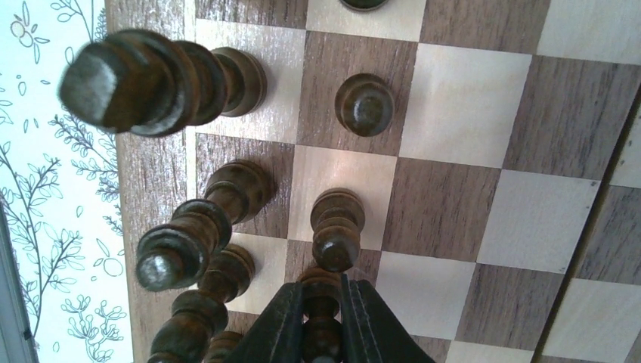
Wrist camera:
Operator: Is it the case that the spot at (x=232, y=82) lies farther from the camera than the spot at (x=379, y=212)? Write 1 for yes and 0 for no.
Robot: 0
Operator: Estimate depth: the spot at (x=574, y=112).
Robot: about 8.7 cm
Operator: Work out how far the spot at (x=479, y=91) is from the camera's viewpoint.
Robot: about 8.7 cm
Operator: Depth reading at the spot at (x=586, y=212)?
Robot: about 9.5 cm
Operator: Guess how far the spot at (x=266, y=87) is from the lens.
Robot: about 8.9 cm
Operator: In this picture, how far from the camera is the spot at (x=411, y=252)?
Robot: about 10.2 cm
